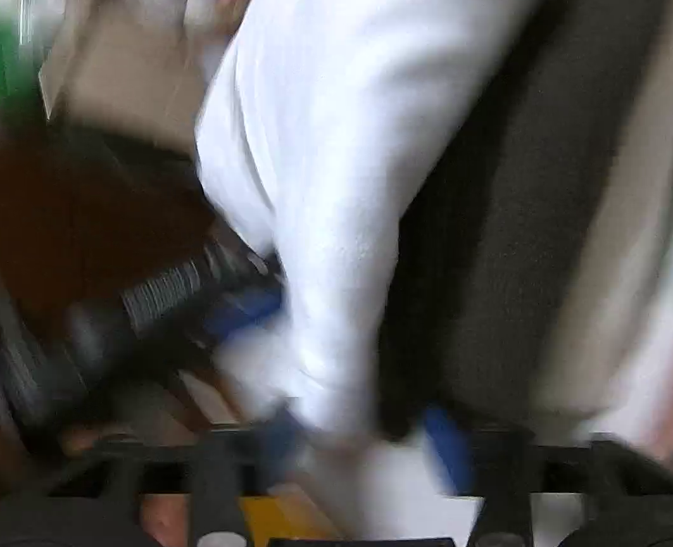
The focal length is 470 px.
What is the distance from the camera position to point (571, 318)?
170 mm

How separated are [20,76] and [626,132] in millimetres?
682

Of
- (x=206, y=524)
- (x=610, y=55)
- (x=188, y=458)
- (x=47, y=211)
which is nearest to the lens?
(x=206, y=524)

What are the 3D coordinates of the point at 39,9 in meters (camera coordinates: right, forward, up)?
(-0.414, 0.476, 0.370)

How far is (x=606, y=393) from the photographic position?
192 mm

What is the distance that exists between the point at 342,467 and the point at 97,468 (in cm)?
30.6

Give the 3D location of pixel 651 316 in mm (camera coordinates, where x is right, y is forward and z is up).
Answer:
(147, 183, -19)

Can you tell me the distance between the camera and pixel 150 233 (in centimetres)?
43.9

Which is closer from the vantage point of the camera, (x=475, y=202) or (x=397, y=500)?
(x=475, y=202)

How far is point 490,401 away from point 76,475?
0.145m

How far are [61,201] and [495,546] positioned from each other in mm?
455

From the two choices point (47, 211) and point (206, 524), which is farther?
point (47, 211)

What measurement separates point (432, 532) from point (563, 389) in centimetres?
13.9

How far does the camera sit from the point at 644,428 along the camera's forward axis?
6.63 inches

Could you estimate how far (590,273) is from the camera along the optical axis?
6.56 inches

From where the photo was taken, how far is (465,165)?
0.534 ft

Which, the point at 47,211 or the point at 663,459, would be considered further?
the point at 47,211

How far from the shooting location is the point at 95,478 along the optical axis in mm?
75

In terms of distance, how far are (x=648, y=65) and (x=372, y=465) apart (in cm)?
30.7

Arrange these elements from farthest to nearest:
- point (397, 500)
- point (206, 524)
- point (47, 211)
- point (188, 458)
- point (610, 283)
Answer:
point (47, 211) > point (397, 500) > point (610, 283) > point (188, 458) > point (206, 524)

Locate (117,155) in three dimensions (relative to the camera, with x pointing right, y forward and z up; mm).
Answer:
(-317, 612, 173)

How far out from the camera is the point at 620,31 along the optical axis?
138 millimetres

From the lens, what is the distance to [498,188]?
0.156 metres
